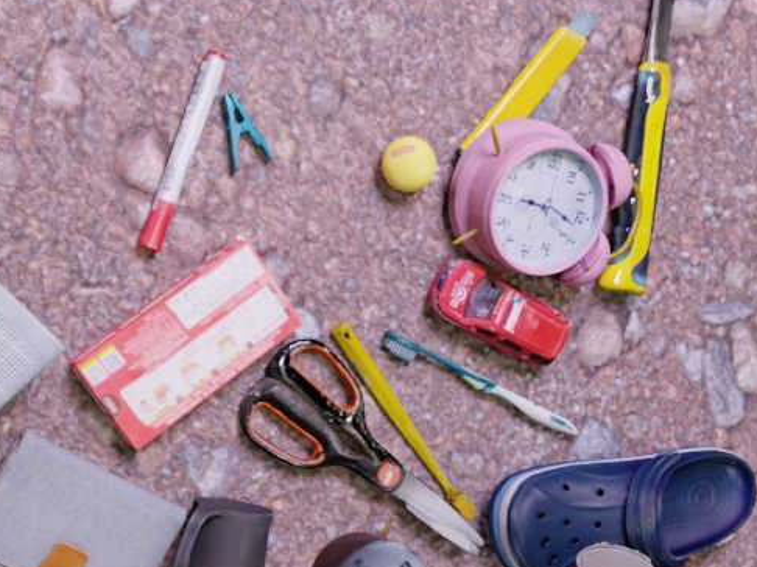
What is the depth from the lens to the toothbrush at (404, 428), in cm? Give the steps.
Opposite edges: (336, 325), (470, 519)
Real size across the line of sight ≈ 18.1 cm
Apparent size = √((470 − 336)² + (519 − 325)²) = 236 px
Focal length ≈ 1430 px
Distance from the camera = focal length × real size ÷ apparent size = 1430 × 18.1 ÷ 236 = 109.7 cm
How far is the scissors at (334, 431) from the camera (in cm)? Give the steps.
Opposite edges: (248, 391), (482, 546)
Real size across the line of sight ≈ 21.3 cm
Apparent size = √((482 − 248)² + (546 − 391)²) = 281 px
Distance from the camera = focal length × real size ÷ apparent size = 1430 × 21.3 ÷ 281 = 108.4 cm
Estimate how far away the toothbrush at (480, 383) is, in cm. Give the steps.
Opposite edges: (383, 338), (575, 436)
Real size across the line of sight ≈ 16.8 cm
Apparent size = √((575 − 383)² + (436 − 338)²) = 216 px
Distance from the camera = focal length × real size ÷ apparent size = 1430 × 16.8 ÷ 216 = 111.2 cm
